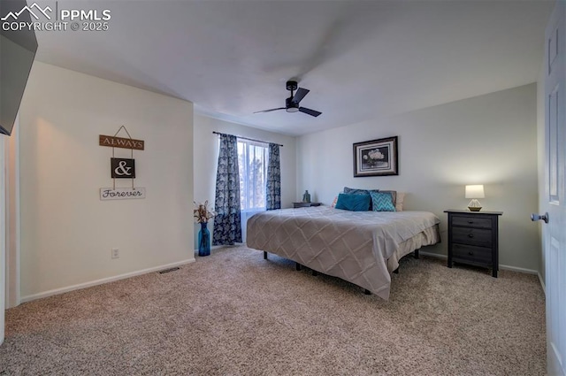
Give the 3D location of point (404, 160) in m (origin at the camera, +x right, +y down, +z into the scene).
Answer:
(2.17, -0.49, 4.08)

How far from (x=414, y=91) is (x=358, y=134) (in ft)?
5.18

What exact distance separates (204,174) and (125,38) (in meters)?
2.51

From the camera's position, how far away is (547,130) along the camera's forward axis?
4.21ft

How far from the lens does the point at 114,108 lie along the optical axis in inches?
112

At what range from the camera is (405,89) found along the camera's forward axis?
3078 mm

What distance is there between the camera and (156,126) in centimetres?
320

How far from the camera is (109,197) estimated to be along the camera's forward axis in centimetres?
280

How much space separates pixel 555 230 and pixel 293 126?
4.19 meters

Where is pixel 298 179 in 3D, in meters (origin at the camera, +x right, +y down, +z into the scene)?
(0.40, -0.23, 5.88)

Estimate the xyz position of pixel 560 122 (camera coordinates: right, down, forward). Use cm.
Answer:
(130, -31, 107)

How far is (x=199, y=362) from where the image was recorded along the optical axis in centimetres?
148

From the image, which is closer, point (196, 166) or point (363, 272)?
point (363, 272)

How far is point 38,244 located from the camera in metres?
2.37

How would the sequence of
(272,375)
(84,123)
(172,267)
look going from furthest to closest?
(172,267), (84,123), (272,375)

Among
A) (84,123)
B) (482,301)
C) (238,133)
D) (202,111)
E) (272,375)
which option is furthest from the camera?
(238,133)

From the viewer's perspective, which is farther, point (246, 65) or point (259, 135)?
point (259, 135)

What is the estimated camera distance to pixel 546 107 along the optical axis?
1309 millimetres

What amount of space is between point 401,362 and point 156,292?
236 centimetres

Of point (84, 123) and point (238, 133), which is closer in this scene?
point (84, 123)

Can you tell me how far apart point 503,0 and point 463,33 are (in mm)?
328

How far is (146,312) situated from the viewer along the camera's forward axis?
207cm

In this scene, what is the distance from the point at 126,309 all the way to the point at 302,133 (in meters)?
4.62
